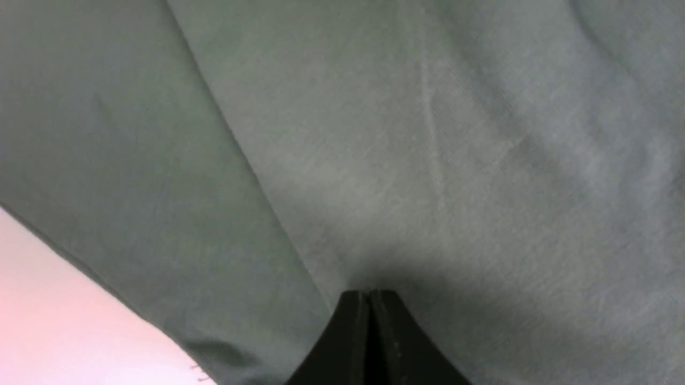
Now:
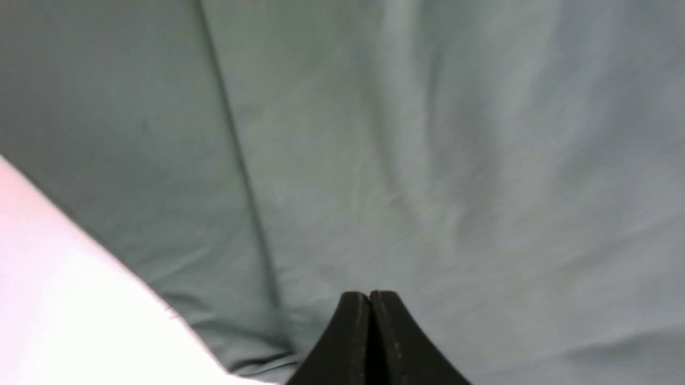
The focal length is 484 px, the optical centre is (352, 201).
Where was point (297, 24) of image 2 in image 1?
out of view
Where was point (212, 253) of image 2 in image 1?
[232, 279]
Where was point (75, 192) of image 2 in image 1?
[52, 214]
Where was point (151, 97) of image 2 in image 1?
[92, 55]
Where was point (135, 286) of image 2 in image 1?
[152, 333]
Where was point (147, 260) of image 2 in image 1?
[156, 297]
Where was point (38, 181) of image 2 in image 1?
[12, 205]
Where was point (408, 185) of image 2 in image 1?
[539, 114]
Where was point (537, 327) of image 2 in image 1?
out of view
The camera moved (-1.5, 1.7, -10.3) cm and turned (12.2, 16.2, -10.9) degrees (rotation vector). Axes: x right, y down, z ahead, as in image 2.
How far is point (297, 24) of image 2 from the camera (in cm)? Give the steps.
Match in image 1: out of view, so can't triangulate
Depth by eye ≈ 22.4 cm
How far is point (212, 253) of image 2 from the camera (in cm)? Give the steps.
Match in image 1: (232, 279)
Lens distortion: small
Corrected for the turn = (232, 279) rotated by (-12.2, -16.2, 10.9) degrees = (32, 364)
Disparity in x = 32 − 212 = -180 px
Pixels from centre = 32 − 352 = -320 px
Depth = (focal length × move right − pixels from centre × move ahead) ÷ disparity = (484 × (-1.5) − (-320) × (-10.3)) ÷ (-180) = (-726 − 3296) ÷ (-180) = -4022 ÷ (-180) = 22.3 cm
